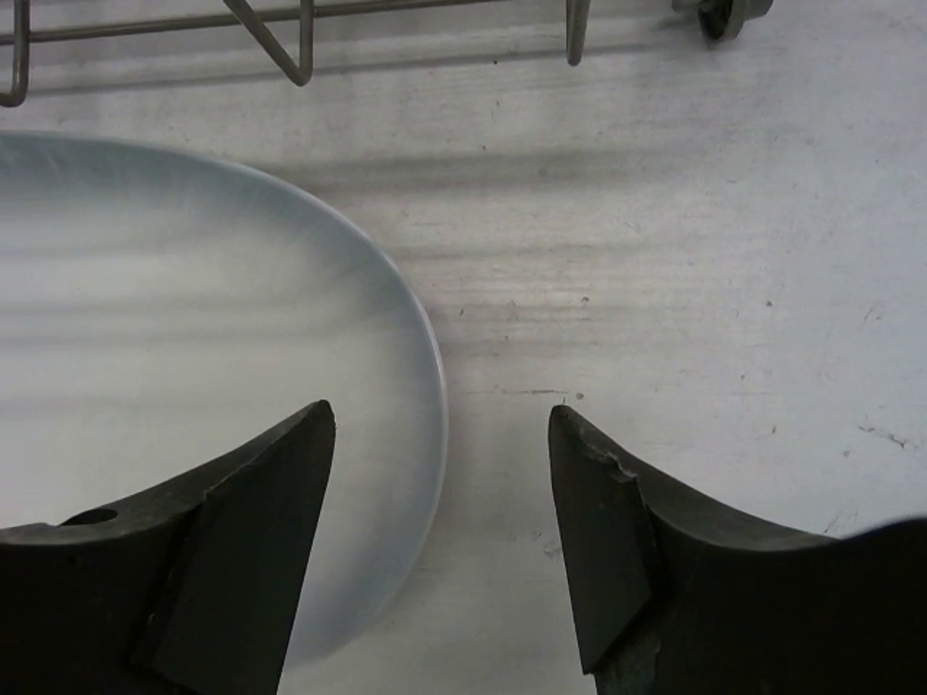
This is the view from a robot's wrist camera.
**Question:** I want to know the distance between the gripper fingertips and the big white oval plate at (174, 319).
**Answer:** About 13.3 centimetres.

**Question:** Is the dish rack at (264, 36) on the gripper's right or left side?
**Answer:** Going by the photo, left.

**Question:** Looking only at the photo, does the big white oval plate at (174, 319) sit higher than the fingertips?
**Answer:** Yes.

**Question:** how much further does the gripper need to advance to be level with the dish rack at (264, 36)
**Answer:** Around 14.6 centimetres to go.

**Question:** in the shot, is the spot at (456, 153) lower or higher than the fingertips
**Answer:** In the shot, the spot at (456, 153) appears higher than the fingertips.

